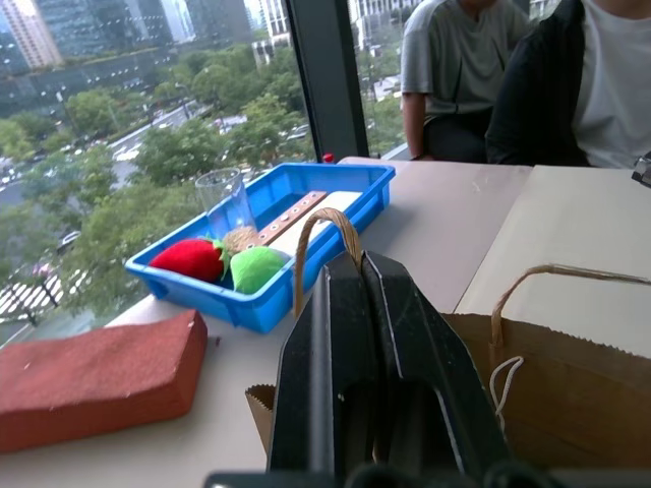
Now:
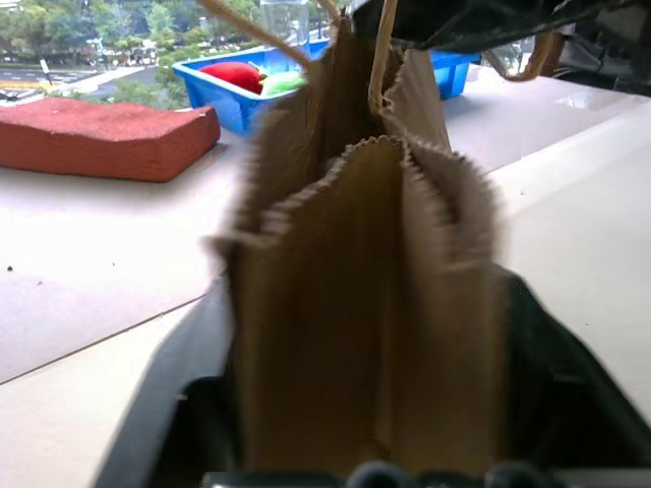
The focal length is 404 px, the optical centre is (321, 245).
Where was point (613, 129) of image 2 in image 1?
[524, 213]
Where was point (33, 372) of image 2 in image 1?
out of view
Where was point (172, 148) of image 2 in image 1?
[184, 377]
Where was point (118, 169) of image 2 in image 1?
[135, 418]
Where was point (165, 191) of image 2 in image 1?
[191, 424]
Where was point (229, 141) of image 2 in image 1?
[218, 332]
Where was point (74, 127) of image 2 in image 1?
[72, 391]
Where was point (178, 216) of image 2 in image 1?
[227, 454]
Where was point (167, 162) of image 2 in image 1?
[185, 394]
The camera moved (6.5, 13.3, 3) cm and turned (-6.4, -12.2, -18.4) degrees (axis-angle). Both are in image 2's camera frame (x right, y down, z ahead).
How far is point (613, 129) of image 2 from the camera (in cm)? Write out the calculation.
Match in image 1: (524, 213)
Lens distortion: too large to triangulate
Estimated depth: about 42.5 cm
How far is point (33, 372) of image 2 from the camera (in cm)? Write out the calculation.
Match in image 1: out of view, so can't triangulate
Estimated depth: about 19.8 cm
